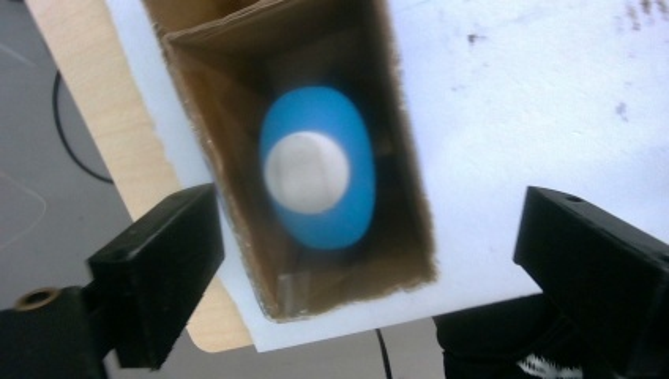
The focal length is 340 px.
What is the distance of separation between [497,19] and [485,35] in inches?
0.60

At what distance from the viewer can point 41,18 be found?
0.334 m

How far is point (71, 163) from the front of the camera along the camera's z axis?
1054 mm

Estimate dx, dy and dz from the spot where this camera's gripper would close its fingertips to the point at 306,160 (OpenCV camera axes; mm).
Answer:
(-21, -17, 16)

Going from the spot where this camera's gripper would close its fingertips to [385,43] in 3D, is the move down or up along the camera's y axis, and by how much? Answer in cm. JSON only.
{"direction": "up", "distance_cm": 7.1}

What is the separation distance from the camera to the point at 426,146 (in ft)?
1.032

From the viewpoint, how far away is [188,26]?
0.607 ft

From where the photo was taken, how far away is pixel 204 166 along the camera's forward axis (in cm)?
34.8

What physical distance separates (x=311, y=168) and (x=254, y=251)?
0.078m

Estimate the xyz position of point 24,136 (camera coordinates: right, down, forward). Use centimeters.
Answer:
(-95.1, -16.1, 104.4)

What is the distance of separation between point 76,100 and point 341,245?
1.139ft

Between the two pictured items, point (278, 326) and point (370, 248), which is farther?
point (278, 326)

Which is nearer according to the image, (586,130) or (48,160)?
(586,130)

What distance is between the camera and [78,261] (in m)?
1.147

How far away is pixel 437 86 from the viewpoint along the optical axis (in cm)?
30.0

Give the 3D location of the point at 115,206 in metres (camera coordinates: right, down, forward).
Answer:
(-0.691, 0.055, 1.080)

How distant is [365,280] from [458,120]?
183mm

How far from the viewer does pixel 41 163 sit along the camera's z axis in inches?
41.84

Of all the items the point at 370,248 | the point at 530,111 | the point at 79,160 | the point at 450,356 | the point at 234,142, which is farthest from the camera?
the point at 79,160

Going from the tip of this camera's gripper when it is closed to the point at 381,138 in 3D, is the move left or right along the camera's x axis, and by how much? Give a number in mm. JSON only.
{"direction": "right", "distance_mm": 33}

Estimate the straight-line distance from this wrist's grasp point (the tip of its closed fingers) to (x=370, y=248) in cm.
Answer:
12.3

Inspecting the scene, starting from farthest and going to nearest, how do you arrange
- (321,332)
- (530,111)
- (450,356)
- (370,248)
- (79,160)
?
(79,160), (450,356), (321,332), (530,111), (370,248)

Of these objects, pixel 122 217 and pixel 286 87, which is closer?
pixel 286 87

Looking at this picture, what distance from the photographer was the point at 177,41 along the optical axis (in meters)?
0.157

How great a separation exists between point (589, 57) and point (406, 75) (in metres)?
0.153

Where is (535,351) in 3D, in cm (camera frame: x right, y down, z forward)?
(25.3, 20.2, 42.2)

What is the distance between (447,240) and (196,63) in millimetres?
272
